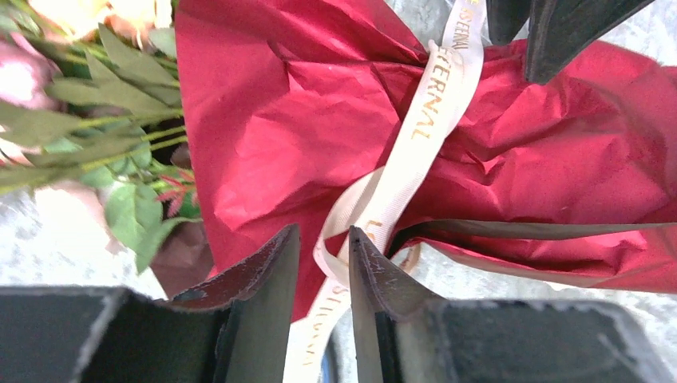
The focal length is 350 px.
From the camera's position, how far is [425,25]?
256 mm

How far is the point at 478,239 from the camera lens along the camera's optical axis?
7.75 inches

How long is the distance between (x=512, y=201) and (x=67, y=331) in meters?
0.19

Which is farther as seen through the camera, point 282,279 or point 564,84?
point 564,84

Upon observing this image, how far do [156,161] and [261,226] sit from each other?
9.1 centimetres

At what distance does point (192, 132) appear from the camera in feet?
0.57

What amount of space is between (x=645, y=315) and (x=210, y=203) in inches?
11.83

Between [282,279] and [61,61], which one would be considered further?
[61,61]

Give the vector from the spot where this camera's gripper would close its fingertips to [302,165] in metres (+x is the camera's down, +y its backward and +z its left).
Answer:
(-0.033, -0.036, 0.013)

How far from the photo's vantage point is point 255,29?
0.19 meters

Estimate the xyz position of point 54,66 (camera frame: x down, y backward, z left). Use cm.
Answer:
(-7.2, -19.2, 16.0)

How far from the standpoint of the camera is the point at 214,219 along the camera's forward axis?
0.19 m

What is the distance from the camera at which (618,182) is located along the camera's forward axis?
172 millimetres

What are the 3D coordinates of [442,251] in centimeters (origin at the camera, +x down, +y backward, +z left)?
(3.5, -20.8, -6.3)

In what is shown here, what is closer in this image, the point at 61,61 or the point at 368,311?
the point at 368,311

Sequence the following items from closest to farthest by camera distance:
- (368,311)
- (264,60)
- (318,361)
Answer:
(368,311) → (264,60) → (318,361)

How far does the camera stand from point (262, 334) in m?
0.08

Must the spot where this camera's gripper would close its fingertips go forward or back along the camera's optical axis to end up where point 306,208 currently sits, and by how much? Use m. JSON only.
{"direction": "forward", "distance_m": 0.043}

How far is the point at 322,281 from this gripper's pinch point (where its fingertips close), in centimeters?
5.4

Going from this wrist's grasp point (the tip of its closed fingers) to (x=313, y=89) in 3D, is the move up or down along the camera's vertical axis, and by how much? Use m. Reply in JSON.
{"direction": "up", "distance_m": 0.074}

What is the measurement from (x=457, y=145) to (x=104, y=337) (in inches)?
7.48

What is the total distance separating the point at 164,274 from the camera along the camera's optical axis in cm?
24.8

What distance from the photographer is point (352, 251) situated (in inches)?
4.43

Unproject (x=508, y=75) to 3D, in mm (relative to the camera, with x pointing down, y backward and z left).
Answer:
(-68, -196, -98)

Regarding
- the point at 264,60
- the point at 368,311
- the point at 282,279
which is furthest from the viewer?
the point at 264,60

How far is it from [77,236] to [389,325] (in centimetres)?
23.7

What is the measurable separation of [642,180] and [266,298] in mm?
195
